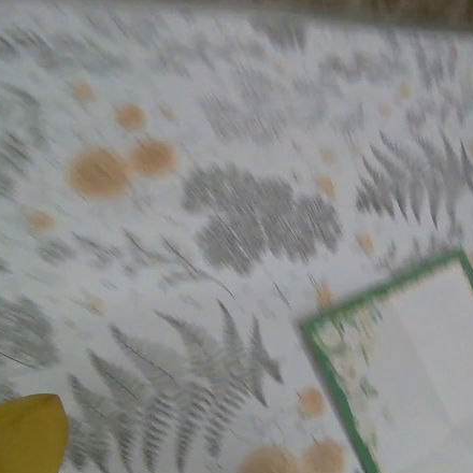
Would the gripper have to move left or right to meet the letter seen at (434, 375)?
=> right
what's the forward distance to the letter seen at (434, 375) from the fingertips along the tool axis
=> 18.8 centimeters
